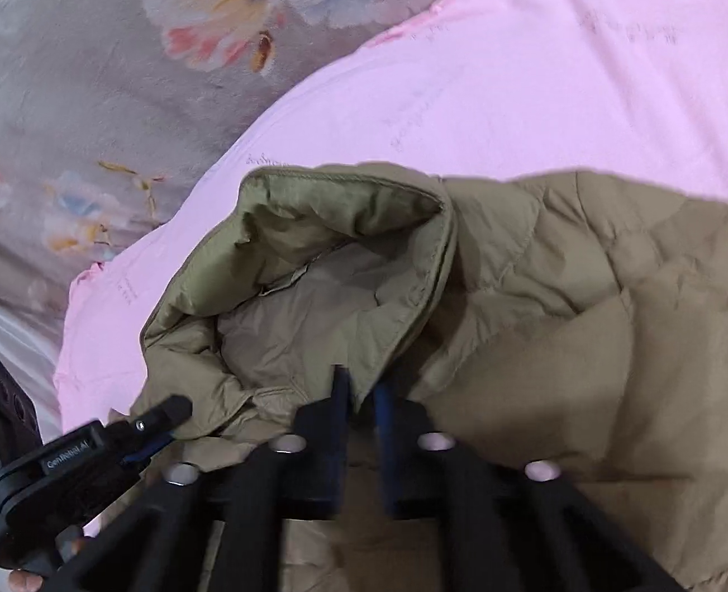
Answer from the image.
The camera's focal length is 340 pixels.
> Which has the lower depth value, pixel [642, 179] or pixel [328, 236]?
Pixel [642, 179]
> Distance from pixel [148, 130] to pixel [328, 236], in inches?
About 15.0 inches
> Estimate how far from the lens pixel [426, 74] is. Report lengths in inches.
About 9.4 inches
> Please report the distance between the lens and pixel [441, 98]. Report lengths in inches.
About 8.5 inches
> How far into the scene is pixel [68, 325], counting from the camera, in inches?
About 21.2 inches
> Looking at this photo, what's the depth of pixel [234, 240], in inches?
About 7.0 inches
